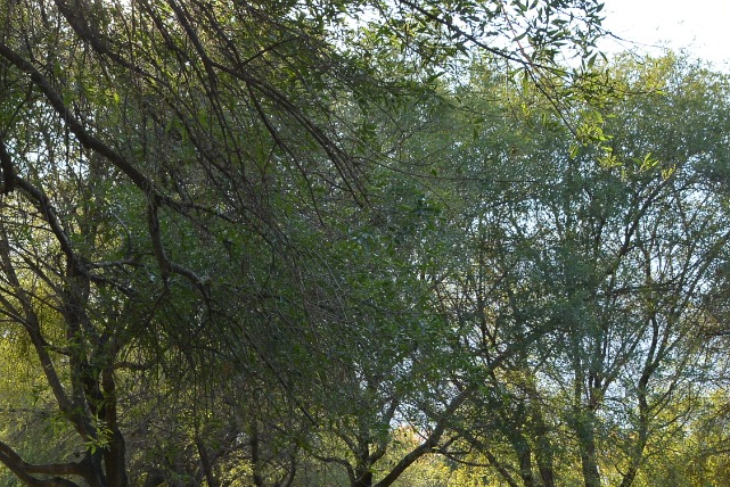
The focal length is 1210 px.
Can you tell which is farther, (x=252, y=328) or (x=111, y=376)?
(x=111, y=376)

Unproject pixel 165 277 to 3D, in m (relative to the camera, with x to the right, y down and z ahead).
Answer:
(-1.28, 0.22, 7.75)

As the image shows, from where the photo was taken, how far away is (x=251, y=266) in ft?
26.7

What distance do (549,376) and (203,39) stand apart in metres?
12.7

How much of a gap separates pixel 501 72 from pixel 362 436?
546 centimetres

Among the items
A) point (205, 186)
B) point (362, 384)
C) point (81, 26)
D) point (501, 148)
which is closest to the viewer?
point (81, 26)

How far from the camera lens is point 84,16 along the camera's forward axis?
23.6 ft

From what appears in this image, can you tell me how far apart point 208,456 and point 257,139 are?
11.1 m

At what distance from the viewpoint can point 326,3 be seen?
788 cm

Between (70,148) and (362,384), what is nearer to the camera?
(70,148)

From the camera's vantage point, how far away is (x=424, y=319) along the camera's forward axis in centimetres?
1261

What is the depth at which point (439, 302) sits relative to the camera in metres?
16.2

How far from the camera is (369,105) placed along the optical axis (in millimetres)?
9108

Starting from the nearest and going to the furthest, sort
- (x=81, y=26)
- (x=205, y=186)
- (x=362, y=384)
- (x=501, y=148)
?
1. (x=81, y=26)
2. (x=205, y=186)
3. (x=362, y=384)
4. (x=501, y=148)

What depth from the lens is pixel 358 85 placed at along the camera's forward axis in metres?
7.81

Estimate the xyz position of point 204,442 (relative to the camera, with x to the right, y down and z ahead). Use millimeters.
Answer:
(-1695, 2097, 12636)

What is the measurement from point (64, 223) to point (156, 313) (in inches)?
95.9

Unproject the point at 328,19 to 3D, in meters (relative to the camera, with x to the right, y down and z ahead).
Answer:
(-0.24, -1.46, 8.01)

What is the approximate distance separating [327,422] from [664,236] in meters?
15.0

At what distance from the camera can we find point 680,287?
21.7m

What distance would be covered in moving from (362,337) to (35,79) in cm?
292

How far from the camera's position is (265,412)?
8295 mm

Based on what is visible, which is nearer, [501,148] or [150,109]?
[150,109]
